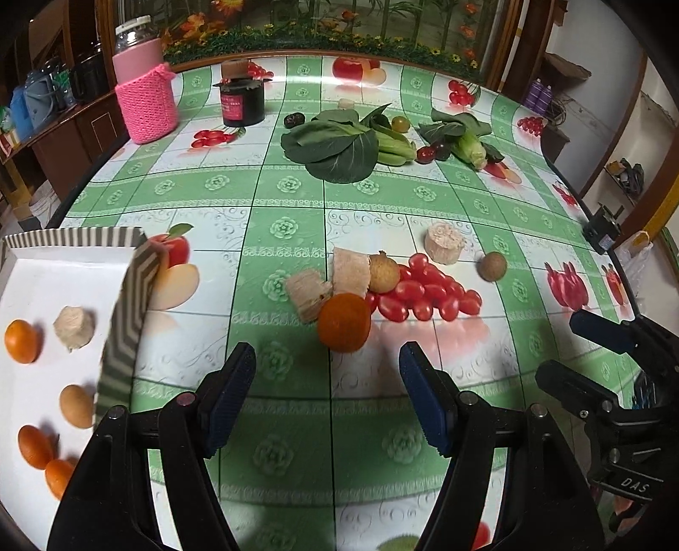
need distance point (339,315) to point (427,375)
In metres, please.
0.053 m
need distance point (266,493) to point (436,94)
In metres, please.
0.553 m
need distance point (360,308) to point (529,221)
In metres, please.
0.263 m
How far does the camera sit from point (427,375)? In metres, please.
0.086 m
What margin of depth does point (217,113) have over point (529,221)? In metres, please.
0.071 m
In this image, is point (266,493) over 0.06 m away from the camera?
Yes
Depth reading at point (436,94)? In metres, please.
0.351 m
